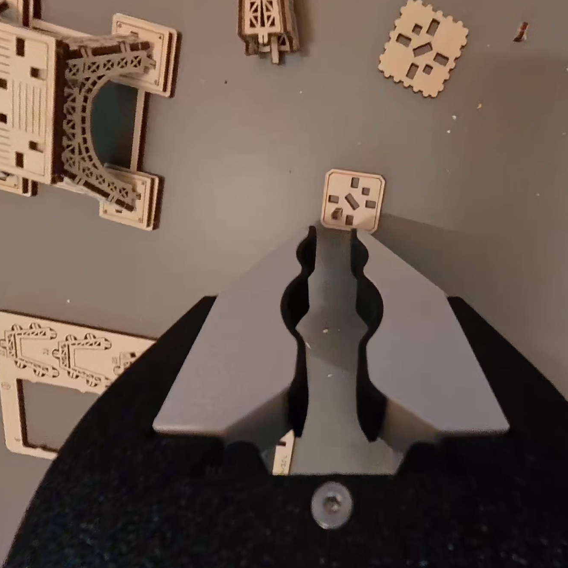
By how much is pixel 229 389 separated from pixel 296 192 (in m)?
0.103

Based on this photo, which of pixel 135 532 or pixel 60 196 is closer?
pixel 135 532

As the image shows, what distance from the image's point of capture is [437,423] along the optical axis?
0.204ft

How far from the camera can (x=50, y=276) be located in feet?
0.637

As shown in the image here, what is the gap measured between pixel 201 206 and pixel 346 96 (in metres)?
0.081

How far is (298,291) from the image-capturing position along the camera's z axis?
10.3 centimetres

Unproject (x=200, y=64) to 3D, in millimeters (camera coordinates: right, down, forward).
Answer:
(-33, -92, 146)

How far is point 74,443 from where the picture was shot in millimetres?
69

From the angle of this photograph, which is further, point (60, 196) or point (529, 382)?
point (60, 196)

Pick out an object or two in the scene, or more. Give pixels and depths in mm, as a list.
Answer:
- small square plate [353, 200]: 147 mm
- bigger notched plate [424, 48]: 124 mm

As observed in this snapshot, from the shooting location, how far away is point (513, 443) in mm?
58

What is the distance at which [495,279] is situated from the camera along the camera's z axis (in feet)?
0.480

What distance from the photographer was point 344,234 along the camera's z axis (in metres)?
0.155

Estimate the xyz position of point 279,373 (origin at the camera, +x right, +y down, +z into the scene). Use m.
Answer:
(0.000, 0.019, 0.076)

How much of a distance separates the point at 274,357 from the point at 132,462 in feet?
0.102

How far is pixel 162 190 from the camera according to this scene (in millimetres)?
167

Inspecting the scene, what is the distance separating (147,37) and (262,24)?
0.166 ft
